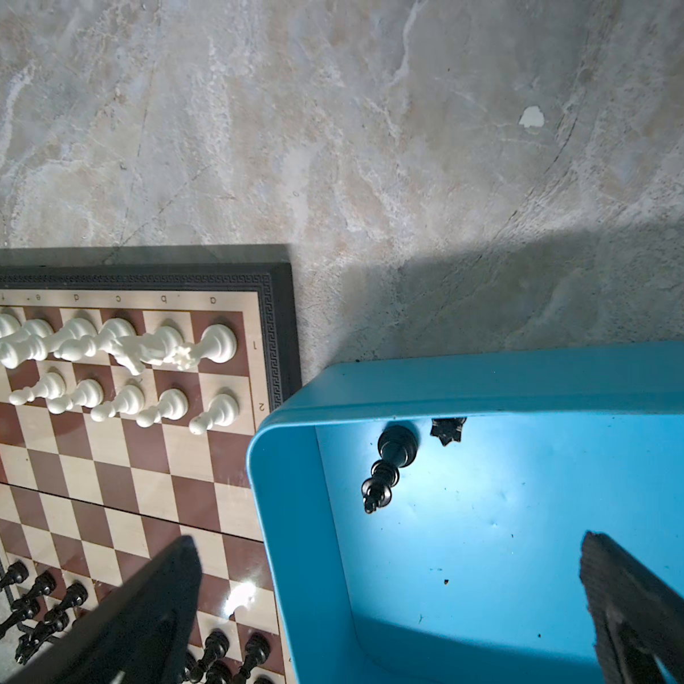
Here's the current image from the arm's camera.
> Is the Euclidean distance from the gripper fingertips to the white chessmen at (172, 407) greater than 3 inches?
Yes.
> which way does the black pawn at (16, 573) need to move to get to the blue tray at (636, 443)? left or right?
Right.
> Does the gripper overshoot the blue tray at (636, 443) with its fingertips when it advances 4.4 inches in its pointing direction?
Yes.
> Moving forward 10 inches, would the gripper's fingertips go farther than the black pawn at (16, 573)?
Yes.
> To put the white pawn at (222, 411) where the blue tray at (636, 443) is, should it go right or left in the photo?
Right.
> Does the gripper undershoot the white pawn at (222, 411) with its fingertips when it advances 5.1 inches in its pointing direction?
No.
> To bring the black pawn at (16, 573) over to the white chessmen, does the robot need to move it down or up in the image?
Up.
